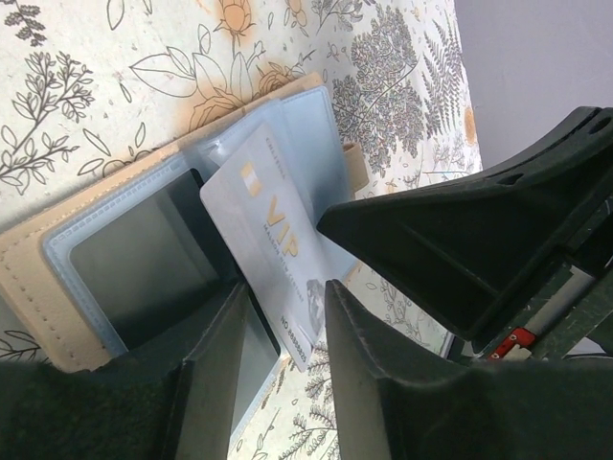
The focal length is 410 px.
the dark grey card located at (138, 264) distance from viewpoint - 11.6 centimetres.
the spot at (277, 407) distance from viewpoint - 17.6 centimetres.
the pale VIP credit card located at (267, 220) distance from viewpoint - 15.4 centimetres.
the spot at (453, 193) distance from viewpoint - 16.5 centimetres.
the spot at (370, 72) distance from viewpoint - 25.9 centimetres.
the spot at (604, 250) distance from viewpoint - 14.9 centimetres.
